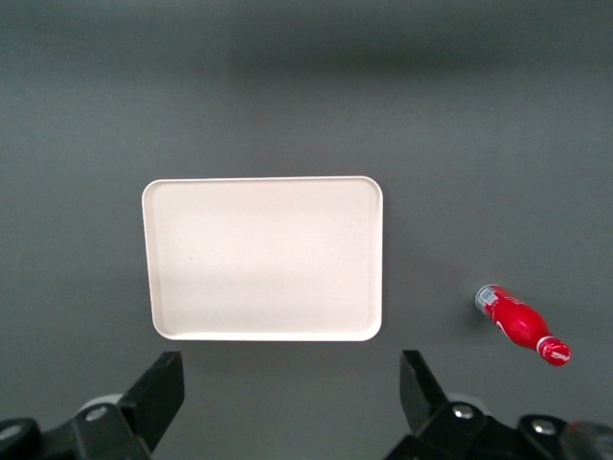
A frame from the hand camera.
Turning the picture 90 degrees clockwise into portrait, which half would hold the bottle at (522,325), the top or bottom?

bottom

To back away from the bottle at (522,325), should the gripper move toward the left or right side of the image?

left

